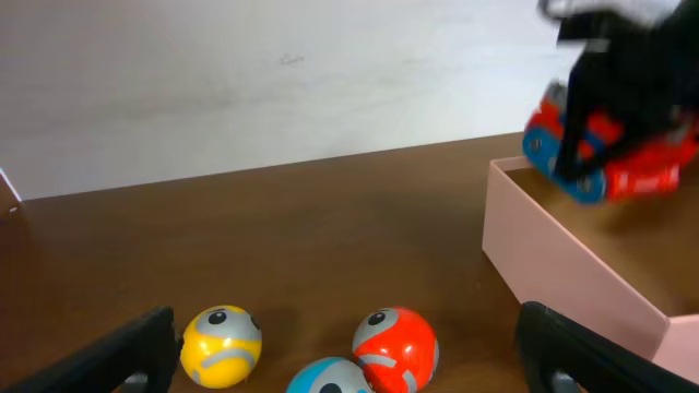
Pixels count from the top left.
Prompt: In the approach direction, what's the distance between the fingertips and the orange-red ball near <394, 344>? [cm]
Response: 9.0 centimetres

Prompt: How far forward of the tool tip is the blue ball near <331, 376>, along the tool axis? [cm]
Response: 6.7 centimetres

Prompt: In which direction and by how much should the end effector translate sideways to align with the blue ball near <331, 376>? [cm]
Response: 1.1 centimetres to the left

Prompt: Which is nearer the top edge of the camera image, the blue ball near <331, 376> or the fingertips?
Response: the fingertips

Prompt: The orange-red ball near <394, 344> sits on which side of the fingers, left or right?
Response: right

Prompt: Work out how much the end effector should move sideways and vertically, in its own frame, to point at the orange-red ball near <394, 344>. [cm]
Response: 2.8 centimetres to the right; 11.0 centimetres down

